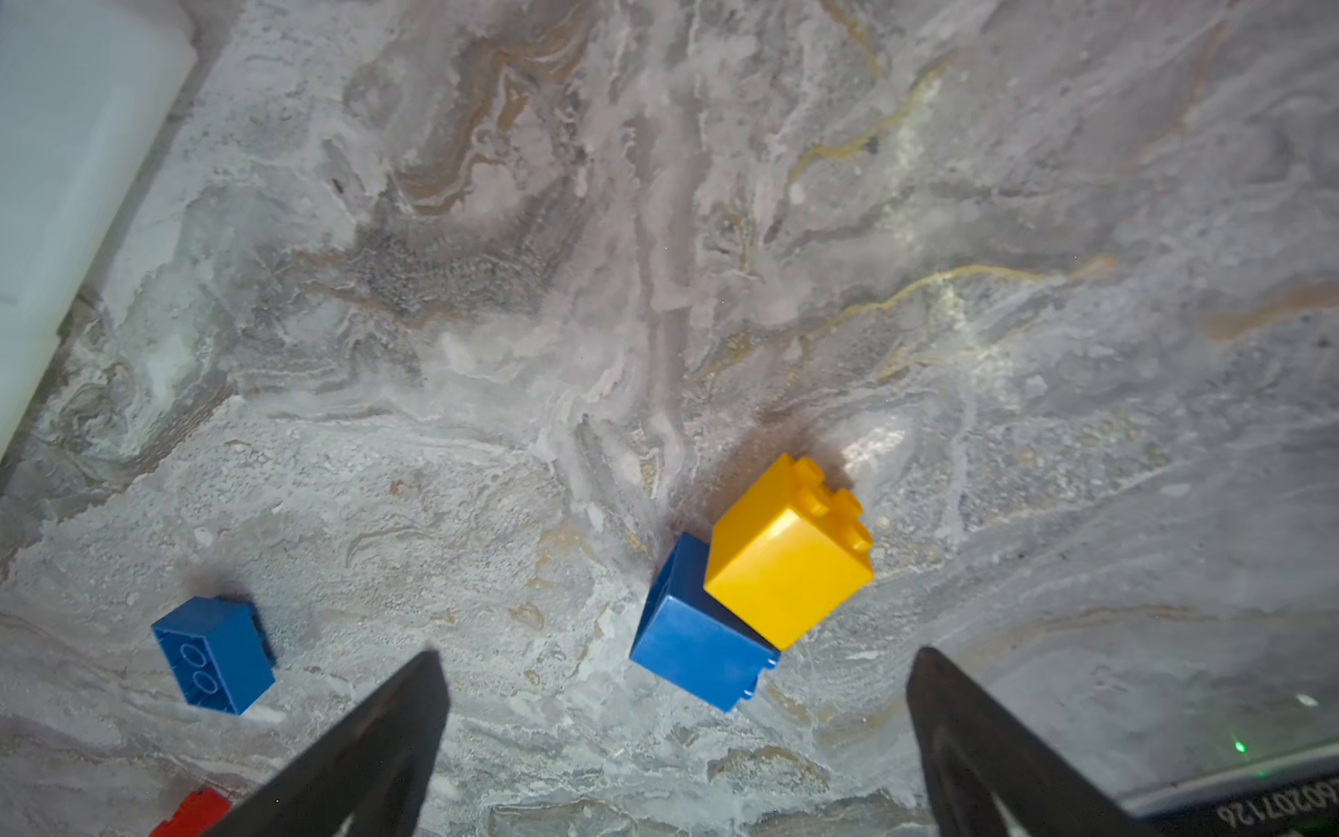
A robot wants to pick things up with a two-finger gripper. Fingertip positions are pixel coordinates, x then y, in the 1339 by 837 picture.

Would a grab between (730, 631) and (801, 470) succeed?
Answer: No

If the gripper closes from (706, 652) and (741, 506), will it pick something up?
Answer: No

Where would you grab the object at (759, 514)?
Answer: [[633, 495], [845, 626]]

